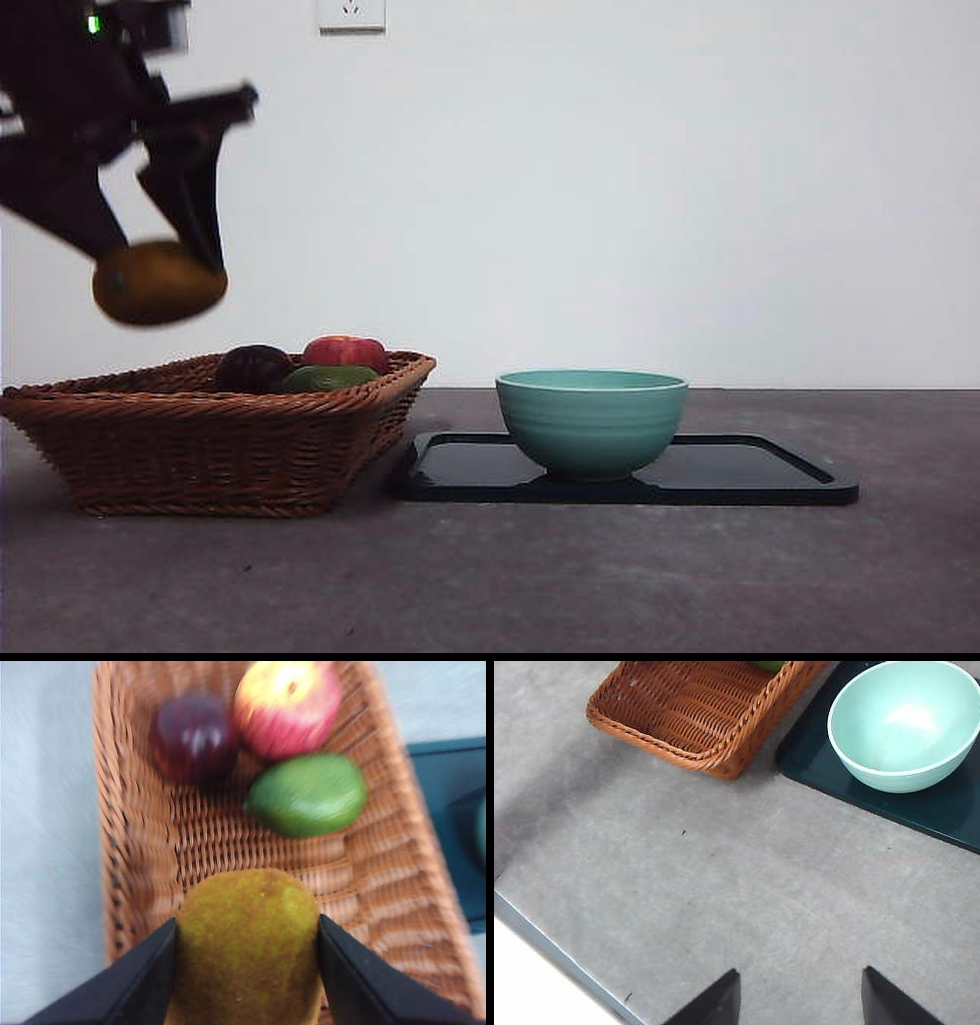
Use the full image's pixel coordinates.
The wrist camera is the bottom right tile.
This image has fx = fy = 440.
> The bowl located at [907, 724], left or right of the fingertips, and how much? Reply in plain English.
The lateral offset of the bowl located at [907, 724] from the gripper fingertips is 9.9 centimeters to the right.
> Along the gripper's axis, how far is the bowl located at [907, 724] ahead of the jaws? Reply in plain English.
Along the tool axis, the bowl located at [907, 724] sits beyond the tool tip by 32.0 centimeters.
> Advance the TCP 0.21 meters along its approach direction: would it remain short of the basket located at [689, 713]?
Yes
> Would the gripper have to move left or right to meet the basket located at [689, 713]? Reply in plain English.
Horizontally, the basket located at [689, 713] is offset from the gripper to the left.
